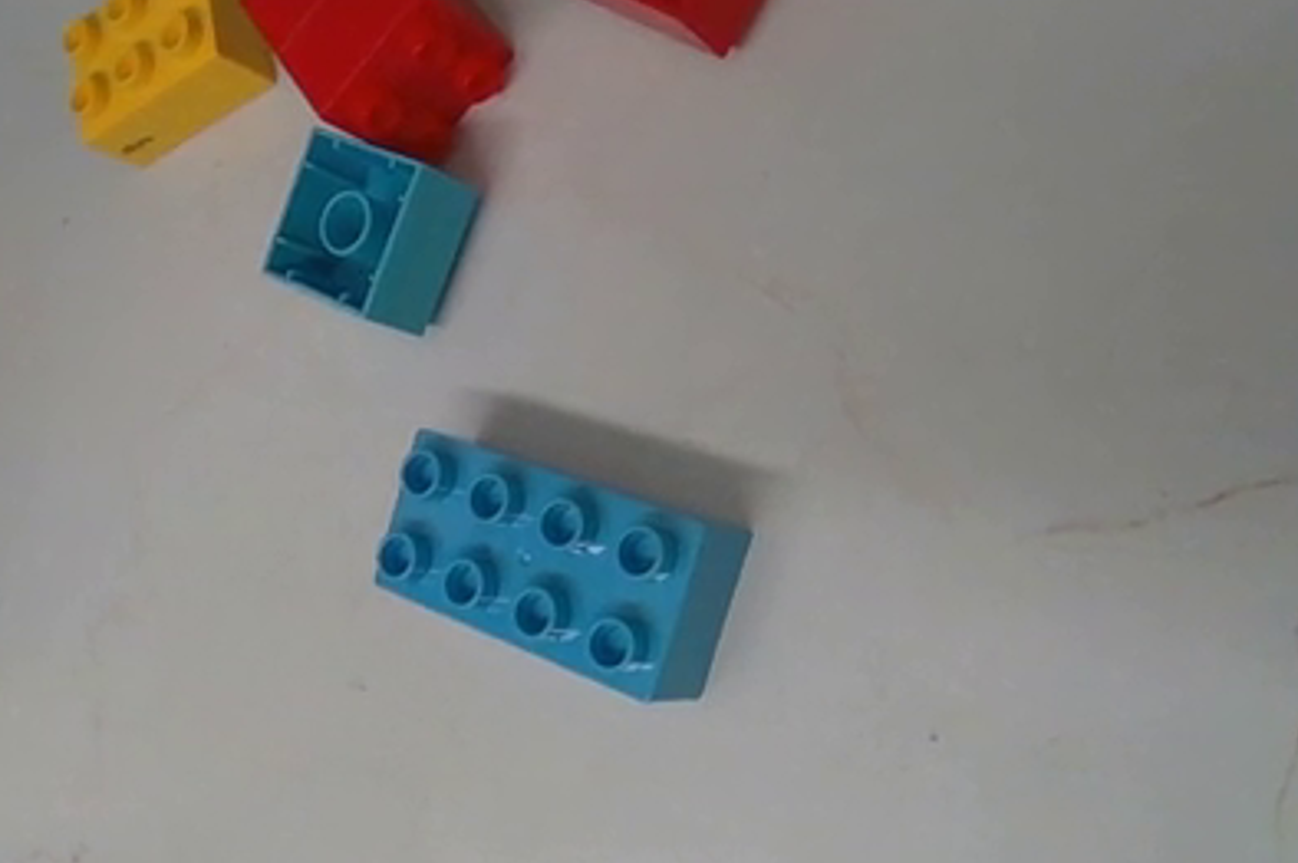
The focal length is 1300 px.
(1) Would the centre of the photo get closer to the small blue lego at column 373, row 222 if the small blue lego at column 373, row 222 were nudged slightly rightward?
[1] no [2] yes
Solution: [2]
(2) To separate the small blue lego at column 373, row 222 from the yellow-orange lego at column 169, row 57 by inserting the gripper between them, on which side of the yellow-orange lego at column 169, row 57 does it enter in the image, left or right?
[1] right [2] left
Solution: [1]
